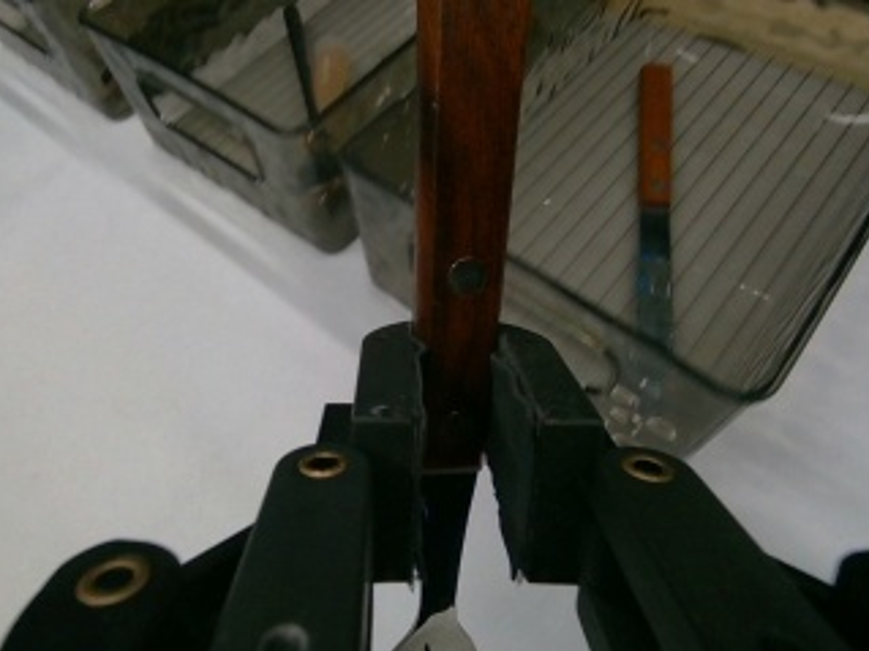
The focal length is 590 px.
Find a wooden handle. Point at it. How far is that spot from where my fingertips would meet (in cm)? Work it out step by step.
Where the fingertips would meet: pixel (438, 361), depth ≈ 11.2 cm
Wooden handle: pixel (469, 31), depth ≈ 7.2 cm
Ahead = object depth - fingertip depth = 7.2 - 11.2 = -4.0 cm
Right of the fingertips ≈ 0.1 cm
Down from the fingertips ≈ -4.2 cm
Straight-line distance = √(ahead² + right² + down²) = √((-4.0)² + 0.1² + (-4.2)²) = 5.8 cm
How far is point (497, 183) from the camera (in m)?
0.079
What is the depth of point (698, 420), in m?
0.170
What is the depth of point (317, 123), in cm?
22.3
